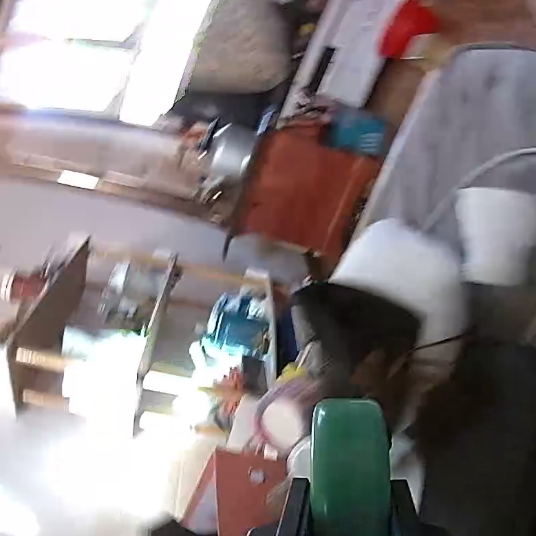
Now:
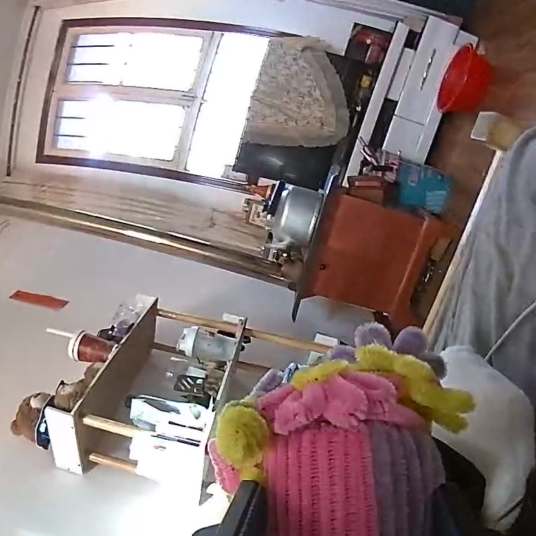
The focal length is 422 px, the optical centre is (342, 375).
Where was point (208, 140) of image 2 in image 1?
[144, 89]
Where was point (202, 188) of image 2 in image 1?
[137, 135]
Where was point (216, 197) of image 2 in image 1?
[150, 144]
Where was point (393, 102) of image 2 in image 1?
[334, 49]
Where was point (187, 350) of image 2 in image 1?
[118, 286]
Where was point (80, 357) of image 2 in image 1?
[12, 297]
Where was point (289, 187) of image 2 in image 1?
[224, 126]
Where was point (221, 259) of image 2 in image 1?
[153, 202]
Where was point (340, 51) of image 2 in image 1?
[285, 0]
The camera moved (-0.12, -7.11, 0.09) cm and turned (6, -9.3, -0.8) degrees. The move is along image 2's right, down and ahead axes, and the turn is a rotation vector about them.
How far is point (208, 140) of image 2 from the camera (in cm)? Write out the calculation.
In image 1: (144, 89)
Lens distortion: too large to triangulate
Estimated depth ~ 215.3 cm
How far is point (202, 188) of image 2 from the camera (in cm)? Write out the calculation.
In image 1: (137, 135)
Lens distortion: too large to triangulate
Estimated depth ~ 228.7 cm
